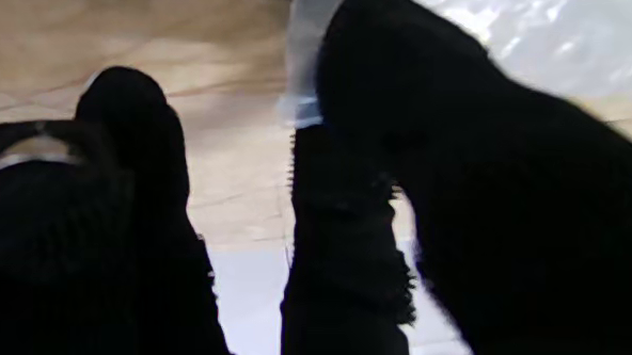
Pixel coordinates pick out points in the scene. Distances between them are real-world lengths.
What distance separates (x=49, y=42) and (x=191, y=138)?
6.2 cm

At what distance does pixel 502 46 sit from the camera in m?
0.13

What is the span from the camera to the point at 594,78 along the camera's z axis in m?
0.16

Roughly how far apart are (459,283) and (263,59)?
0.224ft

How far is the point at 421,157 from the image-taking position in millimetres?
77

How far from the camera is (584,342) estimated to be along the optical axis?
60mm

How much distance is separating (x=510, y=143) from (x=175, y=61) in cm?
6.9

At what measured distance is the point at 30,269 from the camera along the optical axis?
0.06m

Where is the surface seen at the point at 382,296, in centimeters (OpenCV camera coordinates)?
(1.2, 2.3, 12.3)

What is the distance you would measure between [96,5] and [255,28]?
31mm

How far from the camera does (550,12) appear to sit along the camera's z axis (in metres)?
0.12

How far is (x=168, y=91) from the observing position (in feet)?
0.42

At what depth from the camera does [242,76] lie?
128 millimetres

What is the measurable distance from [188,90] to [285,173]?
0.270 ft

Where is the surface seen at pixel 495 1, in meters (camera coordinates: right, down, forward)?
(0.031, -0.032, 0.114)

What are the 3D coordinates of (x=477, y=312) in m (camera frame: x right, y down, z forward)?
(0.016, 0.014, 0.068)

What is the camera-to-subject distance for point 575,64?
15.0 cm

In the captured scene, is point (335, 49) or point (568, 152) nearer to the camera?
point (568, 152)

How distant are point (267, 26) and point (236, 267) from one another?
0.27 meters
